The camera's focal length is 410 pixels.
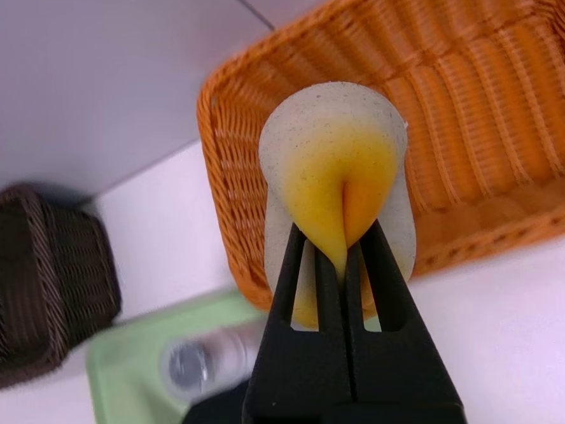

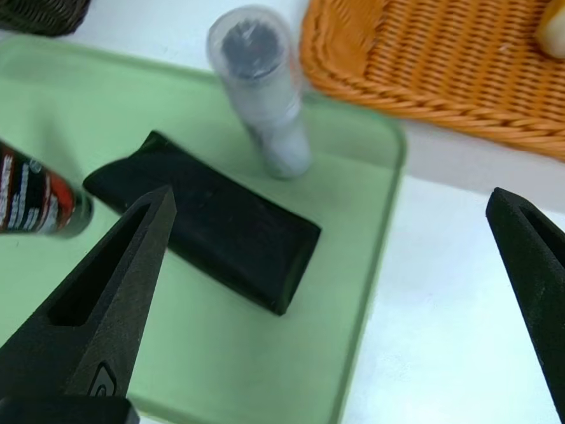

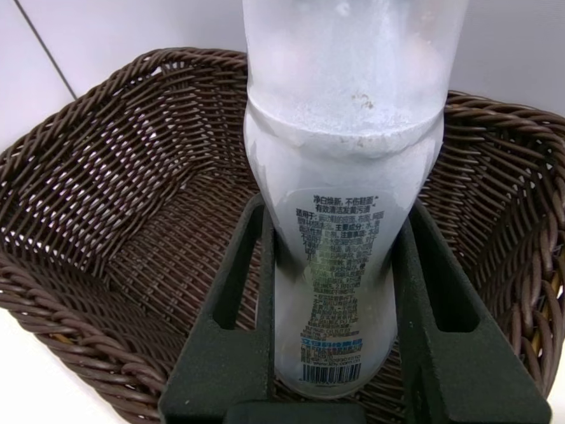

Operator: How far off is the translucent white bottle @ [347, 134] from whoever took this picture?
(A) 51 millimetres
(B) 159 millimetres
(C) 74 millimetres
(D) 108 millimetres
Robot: C
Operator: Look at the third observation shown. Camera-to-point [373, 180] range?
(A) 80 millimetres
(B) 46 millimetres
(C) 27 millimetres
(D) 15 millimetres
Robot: A
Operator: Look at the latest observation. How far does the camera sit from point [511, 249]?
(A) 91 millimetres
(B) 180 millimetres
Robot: B
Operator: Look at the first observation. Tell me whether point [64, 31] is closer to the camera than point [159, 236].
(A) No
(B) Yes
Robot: B
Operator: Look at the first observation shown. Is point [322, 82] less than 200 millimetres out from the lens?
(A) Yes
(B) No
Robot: B
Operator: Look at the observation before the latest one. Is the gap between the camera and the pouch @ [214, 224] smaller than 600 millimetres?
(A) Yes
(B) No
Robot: A
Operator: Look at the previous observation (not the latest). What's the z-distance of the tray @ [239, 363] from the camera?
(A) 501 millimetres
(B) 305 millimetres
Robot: B
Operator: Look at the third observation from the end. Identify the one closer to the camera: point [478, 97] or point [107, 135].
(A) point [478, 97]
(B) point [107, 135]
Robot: A
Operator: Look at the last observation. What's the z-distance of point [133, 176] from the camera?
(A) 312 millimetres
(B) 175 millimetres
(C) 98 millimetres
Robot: A
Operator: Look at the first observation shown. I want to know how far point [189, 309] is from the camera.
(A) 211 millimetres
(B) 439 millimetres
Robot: B
